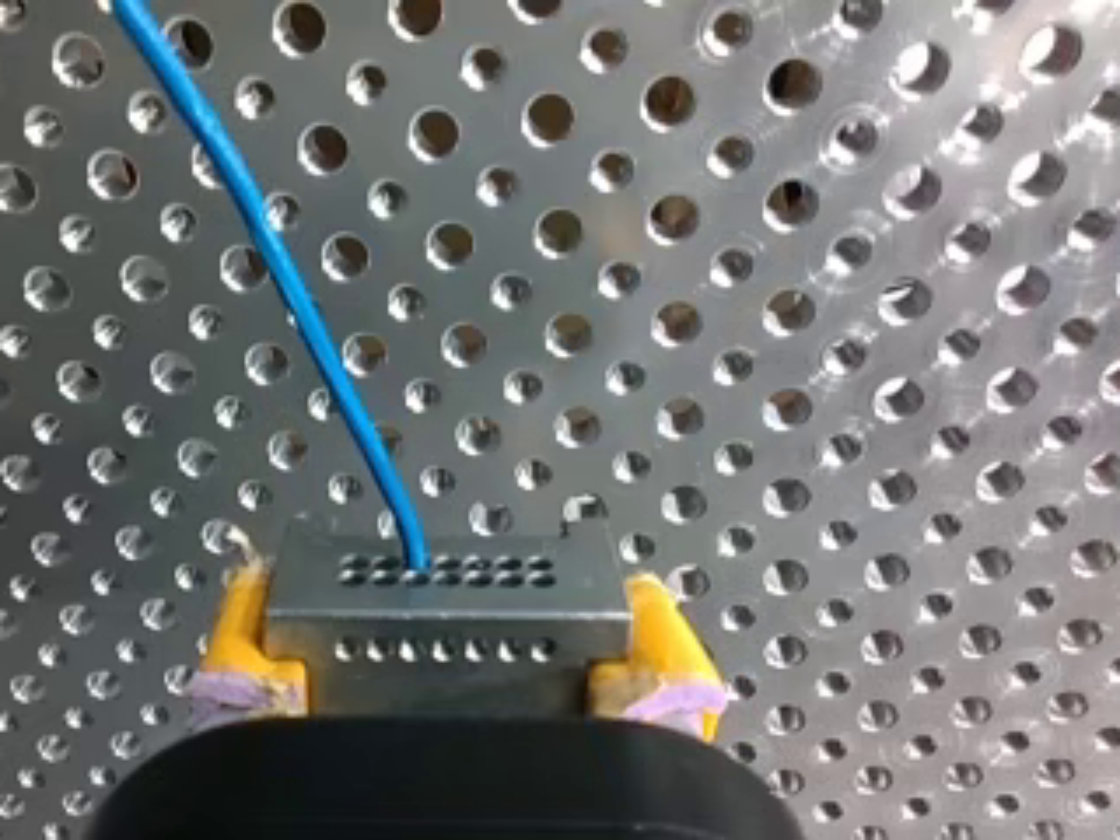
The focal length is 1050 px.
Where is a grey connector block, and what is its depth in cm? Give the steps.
Location: (474, 638)
Opposite edges: (267, 617), (628, 622)
Span in pixels = √((628 - 267)² + (622 - 617)²) = 361 px
Actual span ≈ 4.0 cm
Depth = focal length × actual span / span in pixels = 1050 × 4.0 / 361 = 11.6 cm
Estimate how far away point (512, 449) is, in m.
0.213
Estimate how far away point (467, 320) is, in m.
0.200
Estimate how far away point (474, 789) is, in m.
0.078
